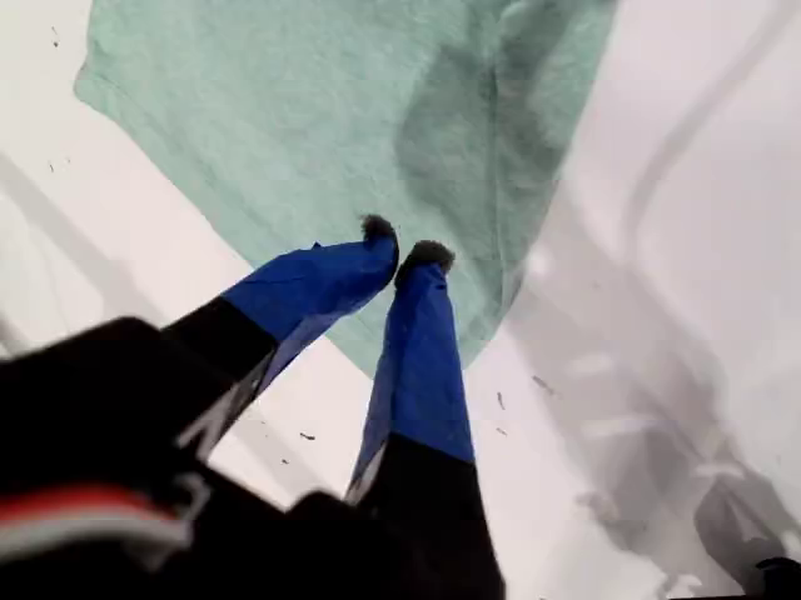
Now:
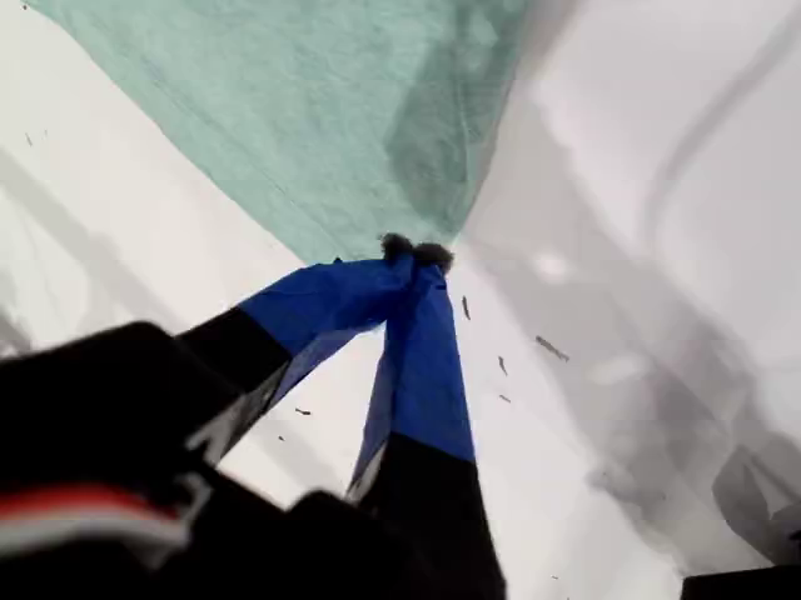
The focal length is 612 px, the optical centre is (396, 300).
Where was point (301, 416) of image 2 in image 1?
[305, 441]
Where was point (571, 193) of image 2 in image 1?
[568, 243]
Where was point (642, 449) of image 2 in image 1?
[628, 479]
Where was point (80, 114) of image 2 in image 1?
[104, 146]
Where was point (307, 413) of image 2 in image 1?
[311, 438]
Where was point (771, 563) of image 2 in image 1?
[742, 589]
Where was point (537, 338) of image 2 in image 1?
[534, 377]
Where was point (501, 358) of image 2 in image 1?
[499, 393]
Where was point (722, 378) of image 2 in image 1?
[702, 416]
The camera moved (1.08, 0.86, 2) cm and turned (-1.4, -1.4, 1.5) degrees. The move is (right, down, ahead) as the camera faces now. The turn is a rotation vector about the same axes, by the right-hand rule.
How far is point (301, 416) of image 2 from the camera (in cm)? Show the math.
Same point in image 1: (305, 441)
Lens distortion: small
With the camera's turn undone = (305, 441) rotated by (1.4, 1.4, -1.5) degrees = (324, 427)
Disparity in x = 324 − 301 = 23 px
Pixels from centre = 324 − 396 = -72 px
Depth = (focal length × move right − pixels from centre × move ahead) / disparity = (612 × 1.08 − (-72) × 2) / 23 = (660.96 − (-144)) / 23 = 804.96 / 23 = 35.0 cm
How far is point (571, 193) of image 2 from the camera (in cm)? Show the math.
Same point in image 1: (568, 243)
Lens distortion: small
With the camera's turn undone = (568, 243) rotated by (1.4, 1.4, -1.5) degrees = (583, 223)
Disparity in y = 223 − 193 = 30 px
Pixels from centre = 223 − 300 = -77 px
Depth = (focal length × move down − pixels from centre × move ahead) / disparity = (612 × 0.86 − (-77) × 2) / 30 = (526.32 − (-154)) / 30 = 680.32 / 30 = 22.7 cm
